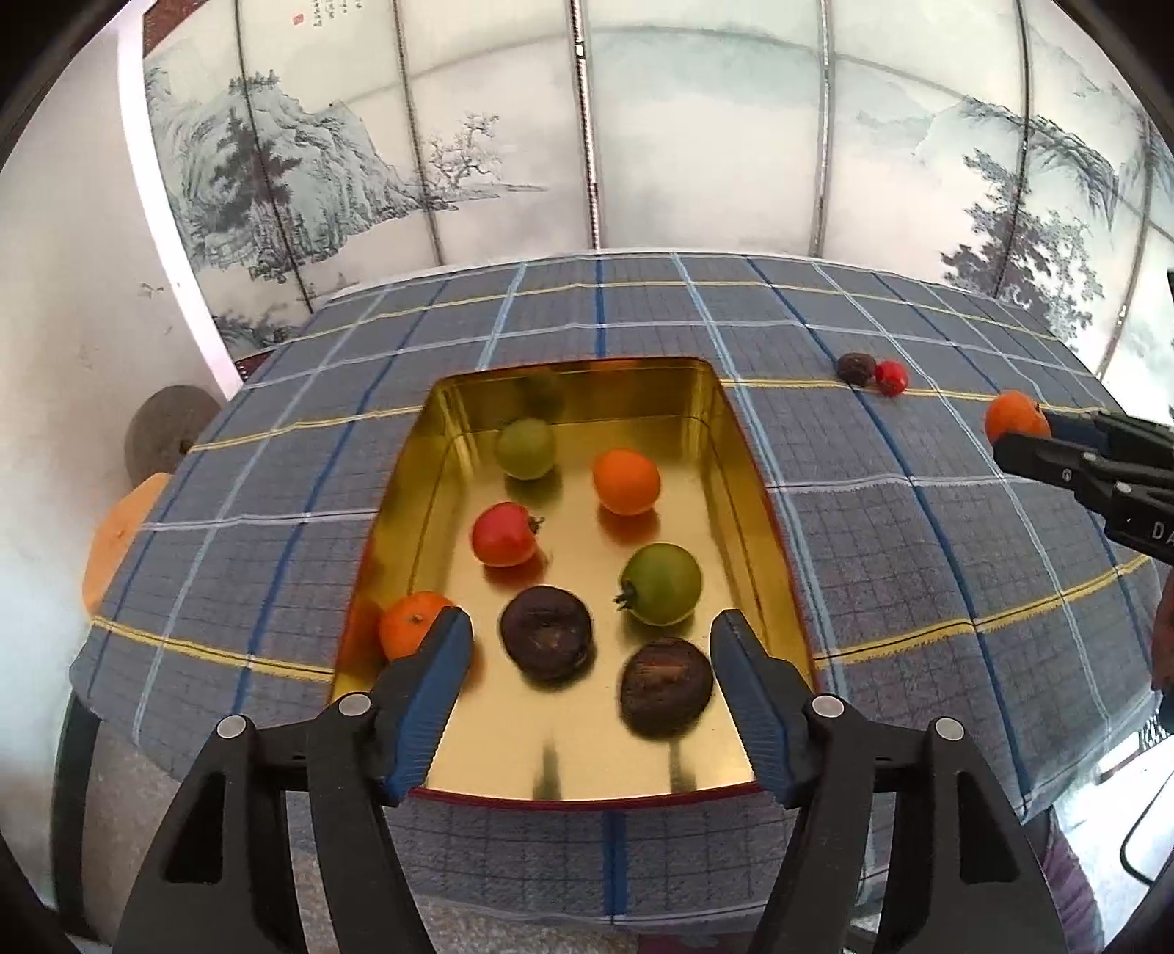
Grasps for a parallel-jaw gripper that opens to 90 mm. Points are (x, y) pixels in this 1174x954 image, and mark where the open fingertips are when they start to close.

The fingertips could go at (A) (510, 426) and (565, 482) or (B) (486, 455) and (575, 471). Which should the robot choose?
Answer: B

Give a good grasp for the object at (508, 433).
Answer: [[492, 454], [568, 472]]

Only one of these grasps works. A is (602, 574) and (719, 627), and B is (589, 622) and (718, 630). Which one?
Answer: A

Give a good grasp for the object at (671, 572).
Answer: [[595, 593], [720, 605]]

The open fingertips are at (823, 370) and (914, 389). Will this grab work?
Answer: Yes

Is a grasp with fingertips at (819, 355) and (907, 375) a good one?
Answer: No

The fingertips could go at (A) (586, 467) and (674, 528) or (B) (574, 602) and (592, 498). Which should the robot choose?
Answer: A

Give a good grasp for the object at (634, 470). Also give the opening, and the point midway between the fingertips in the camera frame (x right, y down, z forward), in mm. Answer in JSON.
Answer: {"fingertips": [[575, 498], [677, 495]], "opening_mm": 56, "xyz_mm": [21, 0, 247]}

